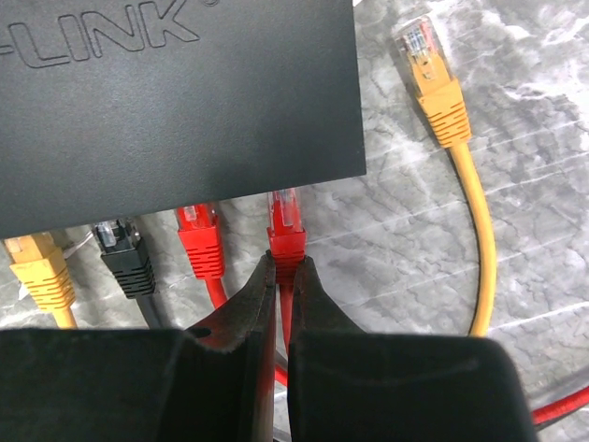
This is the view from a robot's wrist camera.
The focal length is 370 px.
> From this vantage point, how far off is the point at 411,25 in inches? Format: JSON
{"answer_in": 4.5}
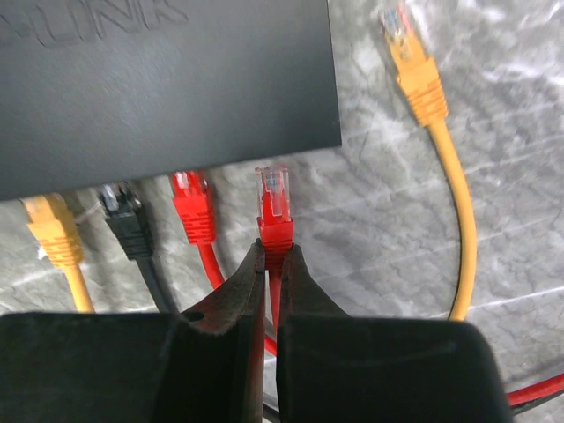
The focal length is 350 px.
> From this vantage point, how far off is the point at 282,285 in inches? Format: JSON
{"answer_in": 3.8}
